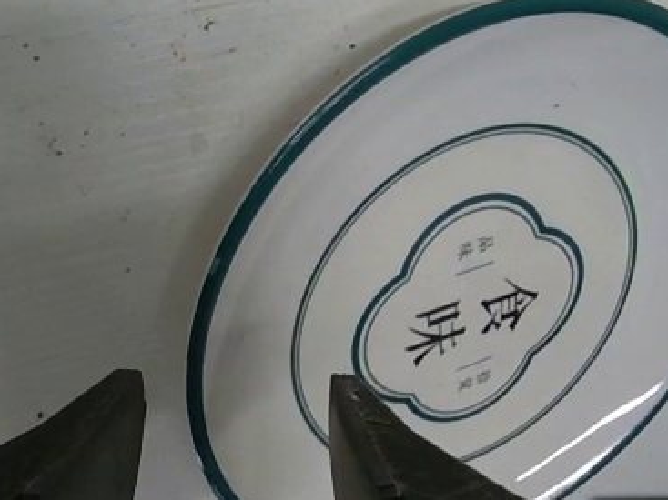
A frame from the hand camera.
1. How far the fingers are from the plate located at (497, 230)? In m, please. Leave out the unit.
0.101
